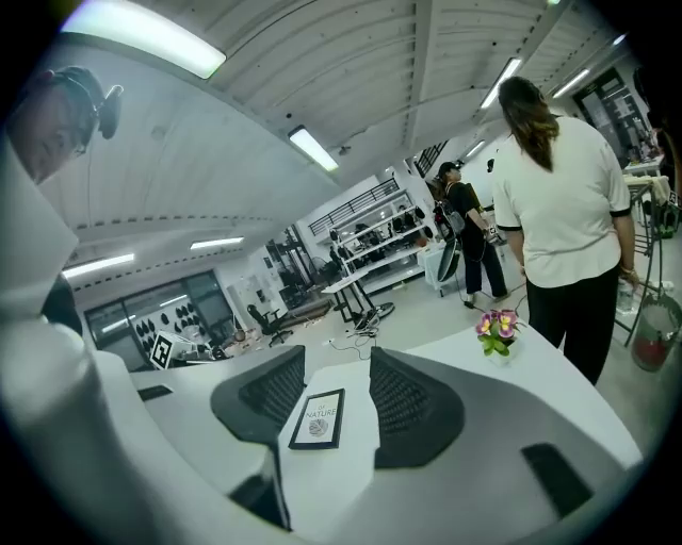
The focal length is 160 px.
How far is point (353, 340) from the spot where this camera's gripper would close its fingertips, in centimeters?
239.0

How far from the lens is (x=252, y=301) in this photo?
14.126 feet

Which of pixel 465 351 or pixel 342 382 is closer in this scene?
pixel 465 351

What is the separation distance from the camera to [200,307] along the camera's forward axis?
339.7 centimetres

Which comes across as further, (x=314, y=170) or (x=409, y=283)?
(x=409, y=283)

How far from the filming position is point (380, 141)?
2.636m

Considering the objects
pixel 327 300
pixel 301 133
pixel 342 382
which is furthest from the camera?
pixel 327 300

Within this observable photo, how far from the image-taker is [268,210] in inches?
132.49

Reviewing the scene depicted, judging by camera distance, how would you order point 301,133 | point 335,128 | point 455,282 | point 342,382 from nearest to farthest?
point 342,382 → point 301,133 → point 335,128 → point 455,282

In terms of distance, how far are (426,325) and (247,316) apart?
4408 mm

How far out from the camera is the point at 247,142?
1.443 metres

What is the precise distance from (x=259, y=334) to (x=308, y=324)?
4.786 ft

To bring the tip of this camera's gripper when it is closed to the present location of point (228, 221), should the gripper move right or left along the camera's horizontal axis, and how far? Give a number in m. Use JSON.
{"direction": "left", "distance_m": 2.321}

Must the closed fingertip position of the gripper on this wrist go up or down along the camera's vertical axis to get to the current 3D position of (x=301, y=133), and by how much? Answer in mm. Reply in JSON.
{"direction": "up", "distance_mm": 1508}

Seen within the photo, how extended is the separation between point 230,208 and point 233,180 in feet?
2.497

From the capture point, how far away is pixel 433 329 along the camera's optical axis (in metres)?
1.641

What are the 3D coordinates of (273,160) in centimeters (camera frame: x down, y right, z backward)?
(-163.9, -99.2, -198.2)

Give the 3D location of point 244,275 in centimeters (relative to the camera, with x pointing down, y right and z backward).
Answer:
(11.4, -300.8, -457.9)

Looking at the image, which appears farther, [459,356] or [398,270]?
[398,270]

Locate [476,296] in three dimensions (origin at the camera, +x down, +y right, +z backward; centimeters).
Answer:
(32.1, 174.6, -169.2)

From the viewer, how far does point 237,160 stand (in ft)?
5.319

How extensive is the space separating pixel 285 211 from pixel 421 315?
3773 mm

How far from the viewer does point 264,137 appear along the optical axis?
1.515 m

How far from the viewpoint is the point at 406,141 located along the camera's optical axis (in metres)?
2.811

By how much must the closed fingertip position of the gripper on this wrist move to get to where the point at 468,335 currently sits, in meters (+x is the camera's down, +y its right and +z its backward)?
(0.160, 0.429, -0.323)

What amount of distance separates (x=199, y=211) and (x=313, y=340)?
3.036m

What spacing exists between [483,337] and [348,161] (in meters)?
3.665
